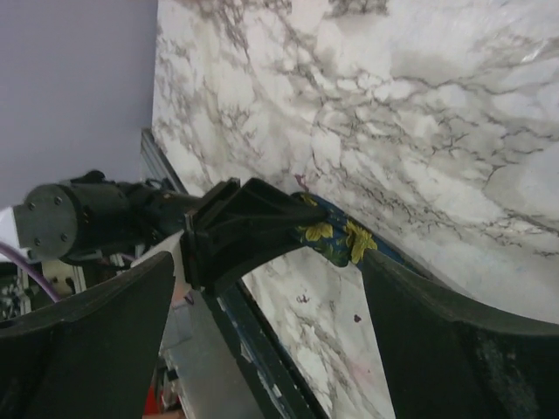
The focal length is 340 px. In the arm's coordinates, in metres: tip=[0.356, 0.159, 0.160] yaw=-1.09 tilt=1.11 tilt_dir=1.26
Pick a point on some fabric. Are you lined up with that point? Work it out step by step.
Fabric: pixel (341, 239)
Going straight down, the gripper lands at: (450, 216)
Error right in the image ≈ -0.084 m
Error up in the image ≈ -0.032 m
Image right, in the arm's axes = (cos(yaw), sin(yaw)) = (cos(-1.09), sin(-1.09)) = (0.462, -0.887)
Image up, in the arm's axes = (-sin(yaw), cos(yaw)) = (0.887, 0.462)
Move = error right · image right + error up · image up = -0.084 · (0.462, -0.887) + (-0.032) · (0.887, 0.462) = (-0.067, 0.060) m
Target = tip + move = (0.356, 0.159) + (-0.067, 0.060) = (0.289, 0.219) m
Distance to move = √((-0.067)² + 0.060²) = 0.090 m
Lined up (within 0.02 m)? 0.090 ≥ 0.02, so no
